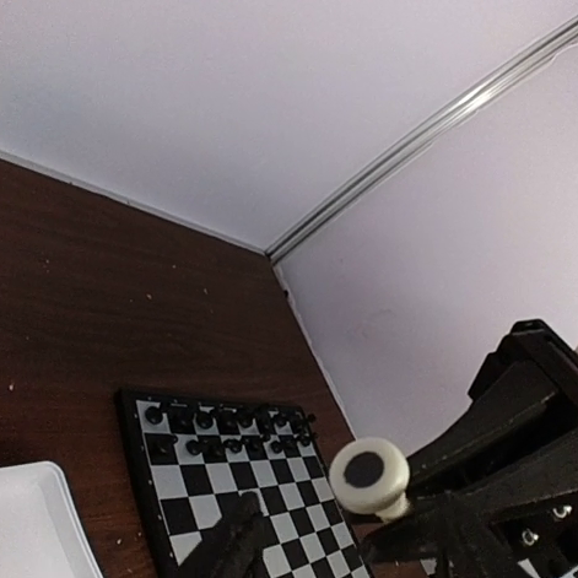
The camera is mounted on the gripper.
Determine which is closer to the fingertips between the white pawn at pixel (369, 470) and the board at pixel (184, 489). Format: JSON
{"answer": "white pawn"}
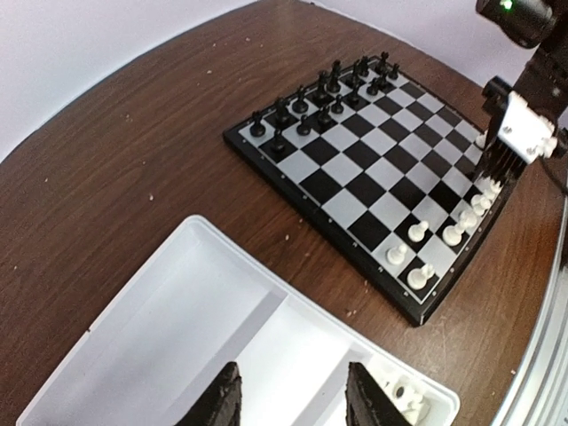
Determine which is closer to the fingertips between the chessboard at pixel (374, 159) and the pawn at pixel (338, 108). Format: JSON
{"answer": "chessboard"}
